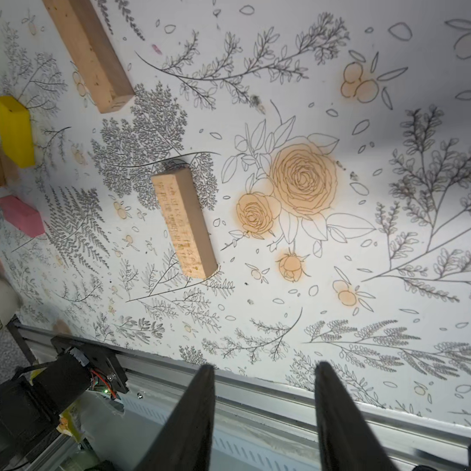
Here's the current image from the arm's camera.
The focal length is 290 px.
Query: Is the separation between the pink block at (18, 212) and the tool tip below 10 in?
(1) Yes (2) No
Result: 2
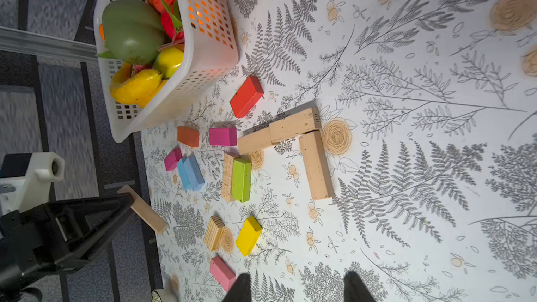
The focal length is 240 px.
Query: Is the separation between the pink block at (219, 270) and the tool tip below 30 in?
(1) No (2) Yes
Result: 2
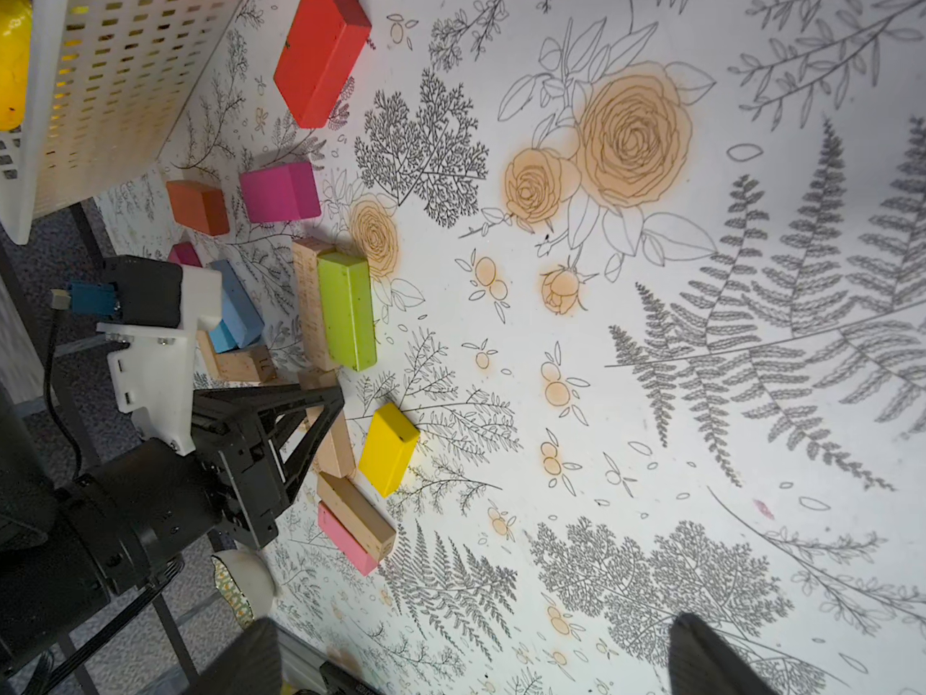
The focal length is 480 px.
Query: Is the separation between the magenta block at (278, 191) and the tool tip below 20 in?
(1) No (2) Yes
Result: 2
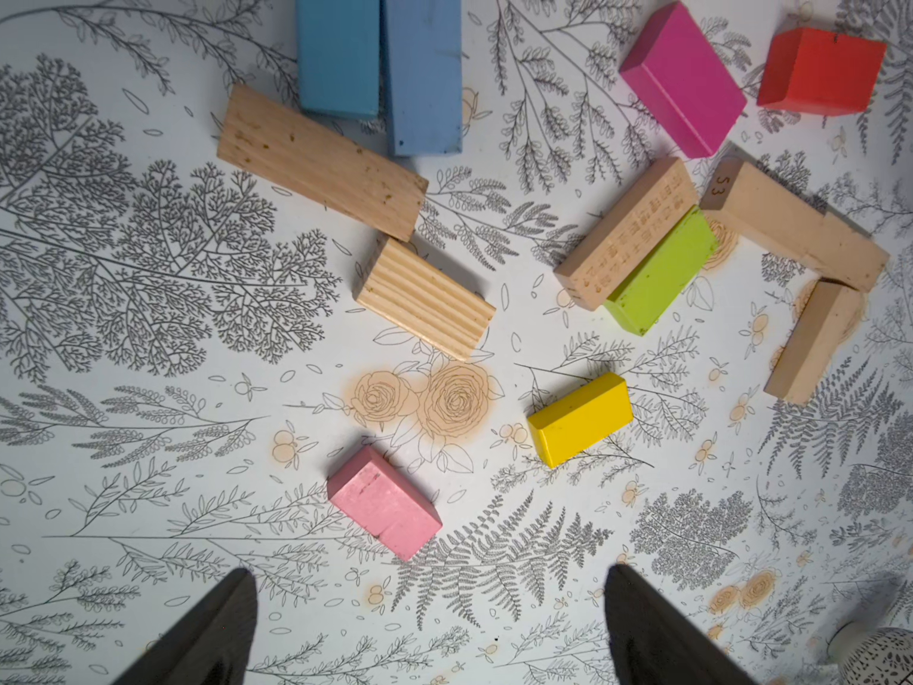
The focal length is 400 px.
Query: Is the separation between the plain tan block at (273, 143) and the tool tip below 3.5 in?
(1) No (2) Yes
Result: 1
